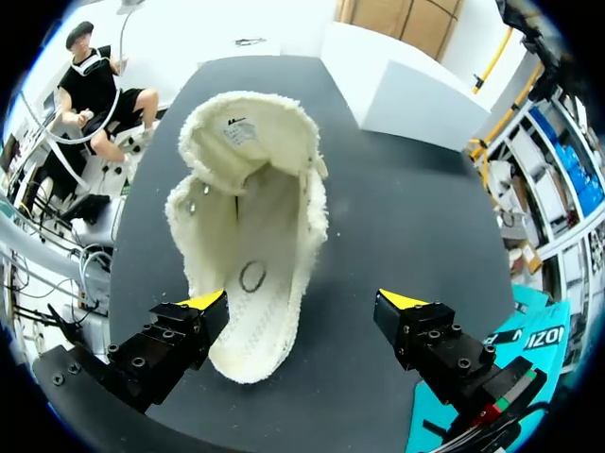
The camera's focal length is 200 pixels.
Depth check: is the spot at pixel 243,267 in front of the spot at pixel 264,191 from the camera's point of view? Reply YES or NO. YES.
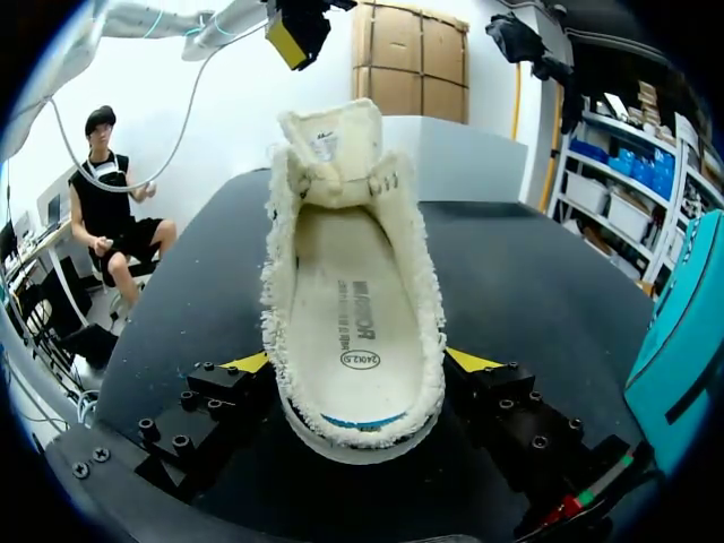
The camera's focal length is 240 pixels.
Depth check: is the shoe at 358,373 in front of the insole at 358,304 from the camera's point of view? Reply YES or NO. YES.
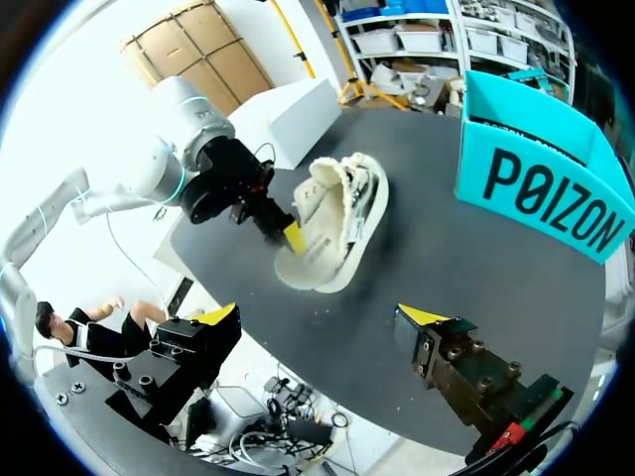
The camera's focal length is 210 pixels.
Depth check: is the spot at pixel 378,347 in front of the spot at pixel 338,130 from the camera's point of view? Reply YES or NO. YES.
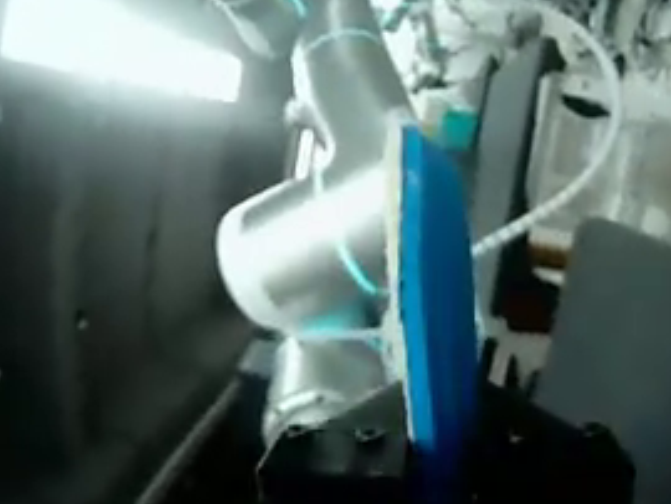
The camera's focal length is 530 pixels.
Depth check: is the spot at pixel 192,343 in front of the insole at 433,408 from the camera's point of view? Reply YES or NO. NO.
